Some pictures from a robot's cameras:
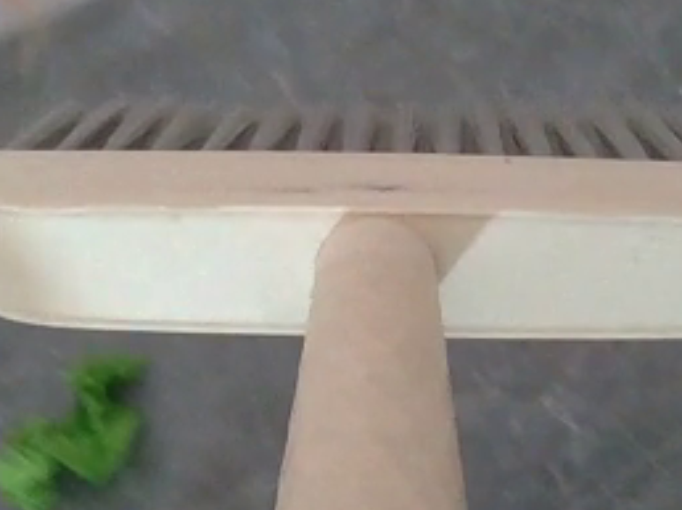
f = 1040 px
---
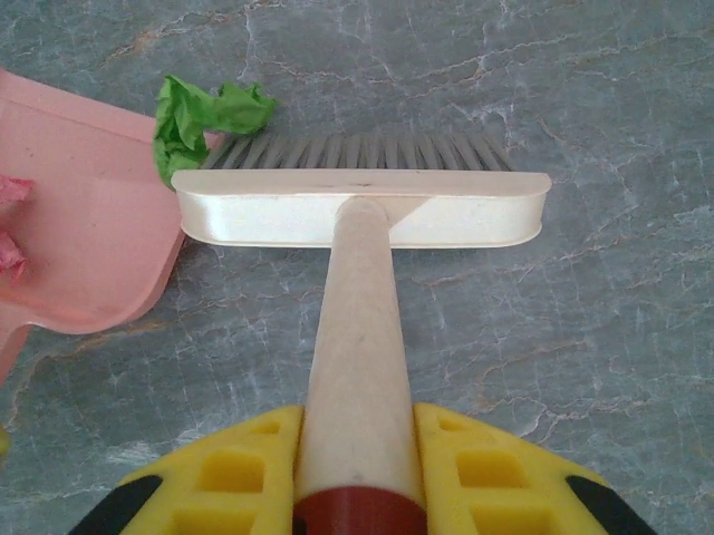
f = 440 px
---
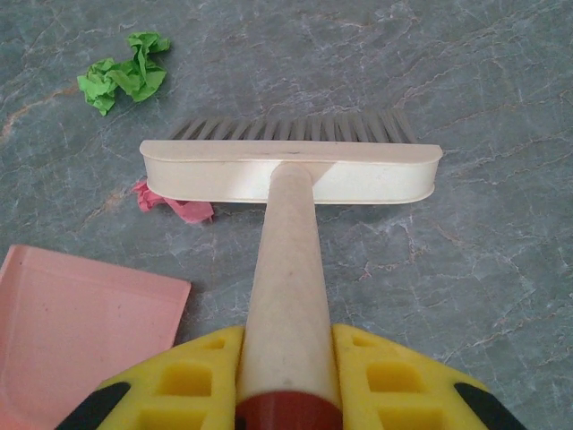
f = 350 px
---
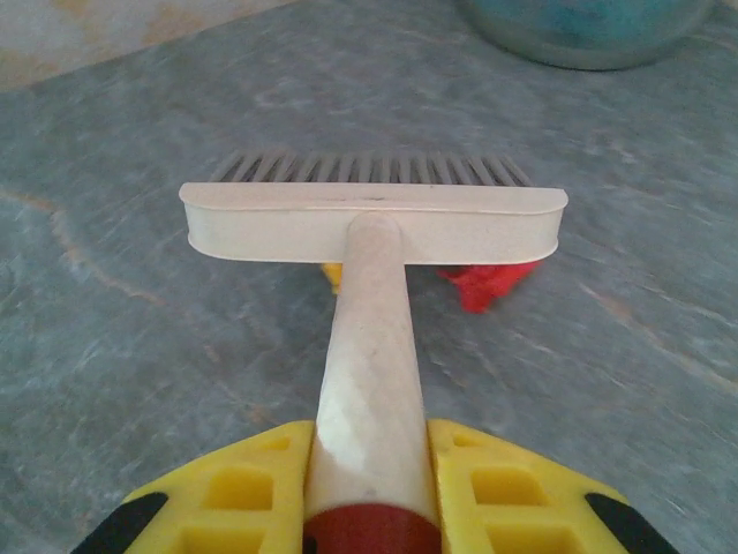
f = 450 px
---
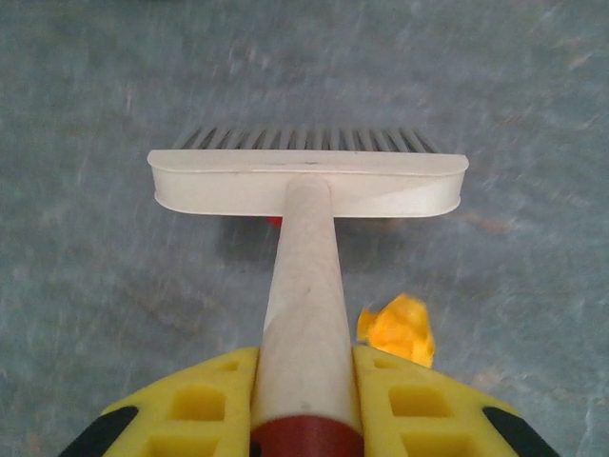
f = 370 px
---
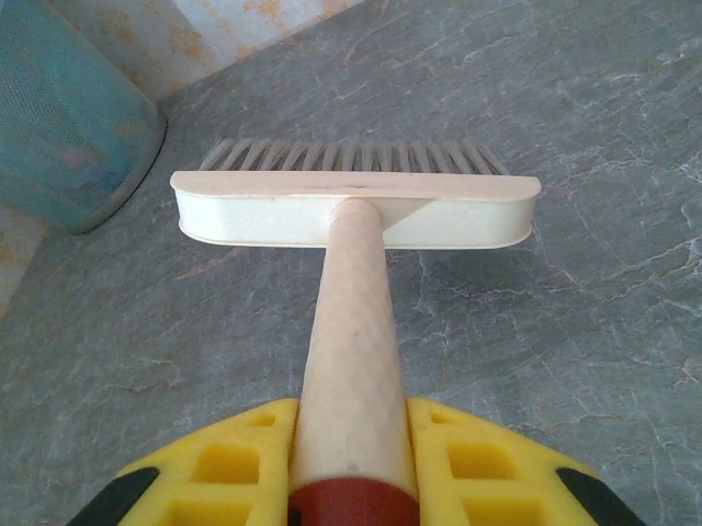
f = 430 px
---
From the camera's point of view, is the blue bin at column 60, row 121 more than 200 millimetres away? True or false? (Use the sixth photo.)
True.
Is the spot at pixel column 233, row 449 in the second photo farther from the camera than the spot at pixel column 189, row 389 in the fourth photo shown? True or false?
False.
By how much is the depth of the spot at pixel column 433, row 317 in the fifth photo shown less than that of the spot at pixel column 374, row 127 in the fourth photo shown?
98 millimetres.
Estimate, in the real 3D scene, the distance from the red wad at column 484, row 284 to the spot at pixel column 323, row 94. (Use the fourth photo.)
206 millimetres.
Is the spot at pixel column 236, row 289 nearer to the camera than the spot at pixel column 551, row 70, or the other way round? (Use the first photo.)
The spot at pixel column 236, row 289.
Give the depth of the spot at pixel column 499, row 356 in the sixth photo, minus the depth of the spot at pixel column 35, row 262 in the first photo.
44 millimetres.
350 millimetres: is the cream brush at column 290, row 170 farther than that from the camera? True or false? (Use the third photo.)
False.
